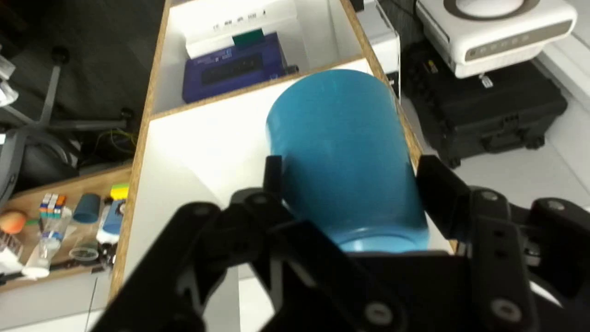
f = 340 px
Seen from the camera, which is farther off, the surface at (531, 20) or the surface at (360, 54)?
The surface at (531, 20)

What is the depth value of the surface at (63, 286)? Roughly is fine. Write numbers in words.
One hundred forty centimetres

How much distance separates the camera from the surface at (34, 289)? Roughly is fine. Write numbers in words.
One hundred forty-two centimetres

Distance of the surface at (448, 101) from the lens? Roughly is fine. Write numbers in words.
One hundred forty-one centimetres

Range to the surface at (435, 15)? Roughly is fine. Write numbers in words.
One hundred thirty-eight centimetres

What's the camera depth reading for the surface at (536, 51)? Roughly is fine. Write numbers in words.
One hundred thirty-five centimetres

how far the surface at (536, 51) from the surface at (63, 286)
Roughly is fine. Write numbers in words.
Two hundred fourteen centimetres

